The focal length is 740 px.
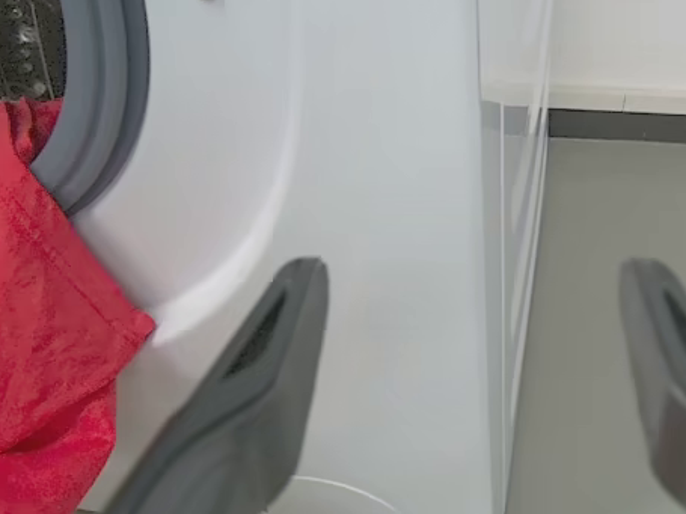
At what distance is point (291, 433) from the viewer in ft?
0.309

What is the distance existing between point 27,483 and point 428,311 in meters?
0.205

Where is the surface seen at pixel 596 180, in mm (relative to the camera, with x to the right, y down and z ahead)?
(303, -94, 864)

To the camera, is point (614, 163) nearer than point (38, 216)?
No

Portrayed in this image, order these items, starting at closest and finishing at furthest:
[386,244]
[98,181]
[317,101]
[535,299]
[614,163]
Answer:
1. [317,101]
2. [386,244]
3. [98,181]
4. [535,299]
5. [614,163]

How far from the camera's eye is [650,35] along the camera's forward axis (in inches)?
31.60

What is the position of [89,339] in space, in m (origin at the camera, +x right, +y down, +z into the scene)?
(-0.123, 0.040, 0.389)

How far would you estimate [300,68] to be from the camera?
267 millimetres

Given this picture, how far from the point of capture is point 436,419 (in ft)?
1.324

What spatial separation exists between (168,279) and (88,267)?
0.128 ft

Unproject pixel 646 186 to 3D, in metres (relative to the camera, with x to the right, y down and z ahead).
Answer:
(0.356, -0.085, 0.840)

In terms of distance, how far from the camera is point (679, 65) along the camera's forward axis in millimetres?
817

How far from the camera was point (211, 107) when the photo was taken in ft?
1.038

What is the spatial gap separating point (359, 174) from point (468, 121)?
0.052m

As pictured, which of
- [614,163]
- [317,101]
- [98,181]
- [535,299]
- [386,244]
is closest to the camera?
[317,101]

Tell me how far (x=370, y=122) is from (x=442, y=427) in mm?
200

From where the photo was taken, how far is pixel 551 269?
77.1 centimetres

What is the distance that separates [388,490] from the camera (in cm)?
47.3

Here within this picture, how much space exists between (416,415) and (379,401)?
0.022m

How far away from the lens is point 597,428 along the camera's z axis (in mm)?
626

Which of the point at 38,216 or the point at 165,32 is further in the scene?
the point at 38,216

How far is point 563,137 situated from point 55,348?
28.46 inches

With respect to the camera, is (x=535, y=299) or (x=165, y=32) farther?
(x=535, y=299)
